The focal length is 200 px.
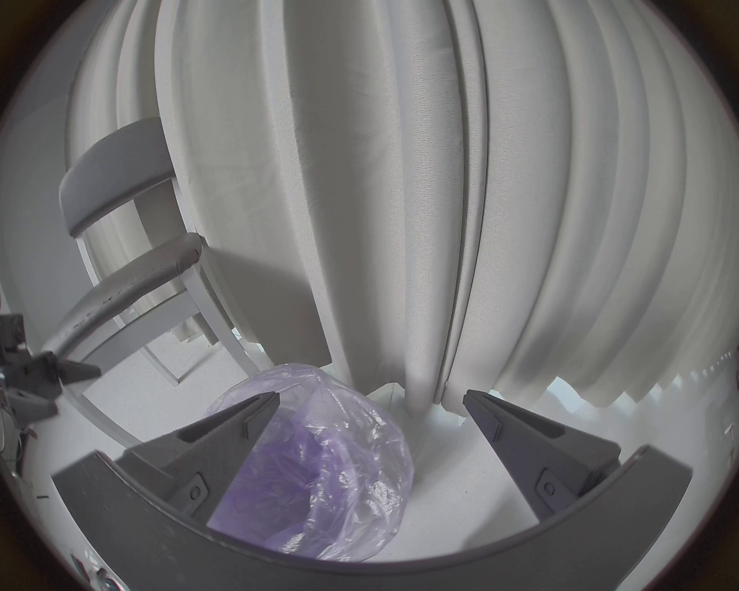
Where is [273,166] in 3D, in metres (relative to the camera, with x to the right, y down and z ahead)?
(-0.153, -0.207, 0.266)

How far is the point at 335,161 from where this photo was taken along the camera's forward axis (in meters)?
0.196

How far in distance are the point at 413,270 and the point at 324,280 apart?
11.8 centimetres

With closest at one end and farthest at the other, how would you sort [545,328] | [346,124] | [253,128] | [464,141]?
[464,141] → [346,124] → [253,128] → [545,328]

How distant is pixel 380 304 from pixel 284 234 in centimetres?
21.0

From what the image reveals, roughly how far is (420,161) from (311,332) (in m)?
0.418

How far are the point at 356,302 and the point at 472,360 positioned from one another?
0.687 feet

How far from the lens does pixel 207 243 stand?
28.3 cm

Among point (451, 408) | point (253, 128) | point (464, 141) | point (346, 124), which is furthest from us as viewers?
point (451, 408)

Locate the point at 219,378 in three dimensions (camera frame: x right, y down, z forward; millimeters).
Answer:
(-502, 280, 544)

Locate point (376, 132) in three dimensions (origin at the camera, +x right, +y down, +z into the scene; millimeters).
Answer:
(9, -185, 186)

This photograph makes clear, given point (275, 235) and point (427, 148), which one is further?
point (275, 235)

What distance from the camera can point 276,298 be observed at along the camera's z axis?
0.390 meters

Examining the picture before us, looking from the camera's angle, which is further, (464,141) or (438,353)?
(438,353)

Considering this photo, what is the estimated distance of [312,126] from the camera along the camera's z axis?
6.50 inches

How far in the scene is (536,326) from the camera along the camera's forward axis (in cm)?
28.8

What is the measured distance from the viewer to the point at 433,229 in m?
0.178

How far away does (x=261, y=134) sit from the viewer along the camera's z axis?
232 millimetres

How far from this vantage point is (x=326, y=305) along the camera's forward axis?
0.967 feet

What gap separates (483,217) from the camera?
0.181 meters

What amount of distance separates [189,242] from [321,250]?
204 mm

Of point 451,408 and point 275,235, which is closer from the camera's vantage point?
point 275,235

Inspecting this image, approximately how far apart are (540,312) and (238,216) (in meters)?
0.539
